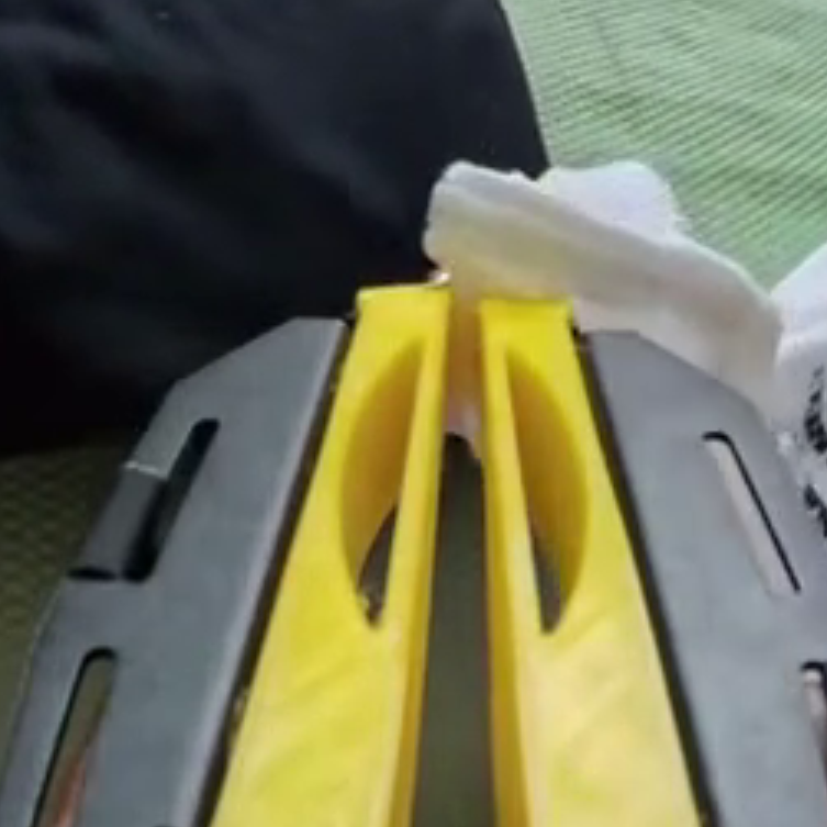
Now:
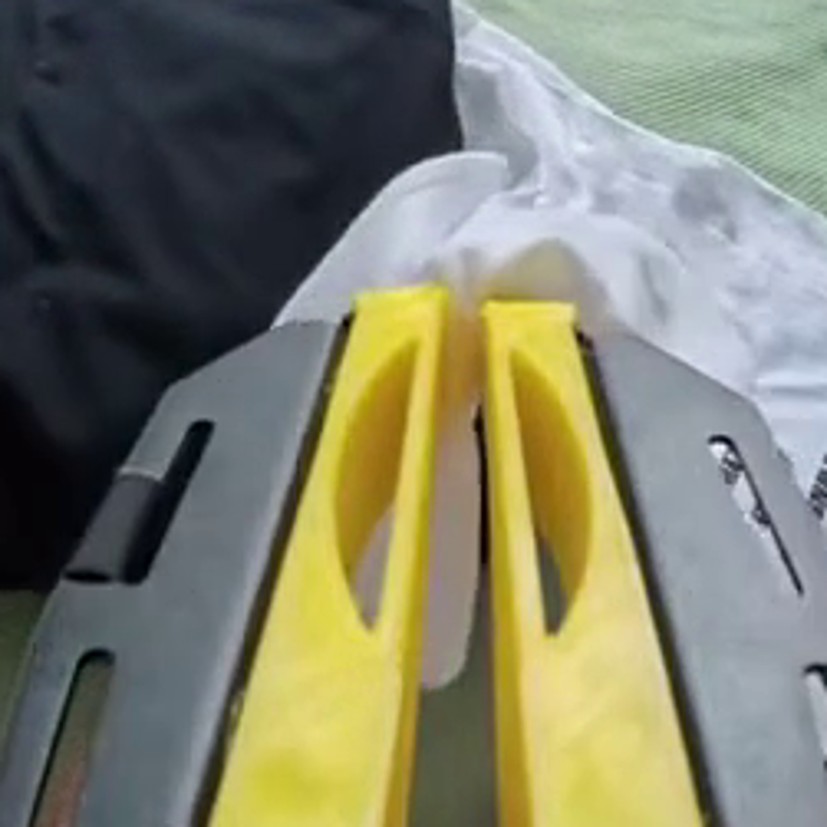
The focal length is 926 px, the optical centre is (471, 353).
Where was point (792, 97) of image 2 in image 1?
out of view
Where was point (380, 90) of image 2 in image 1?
out of view
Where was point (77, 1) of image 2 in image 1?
out of view
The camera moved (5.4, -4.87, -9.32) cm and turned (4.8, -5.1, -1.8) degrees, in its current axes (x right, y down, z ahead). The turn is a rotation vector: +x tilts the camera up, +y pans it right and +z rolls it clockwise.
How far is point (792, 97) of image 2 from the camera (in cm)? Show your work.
Same point in image 1: out of view, so can't triangulate
Estimated depth ≈ 85.6 cm
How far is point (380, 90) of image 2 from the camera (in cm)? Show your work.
Same point in image 1: out of view, so can't triangulate
Estimated depth ≈ 52.0 cm
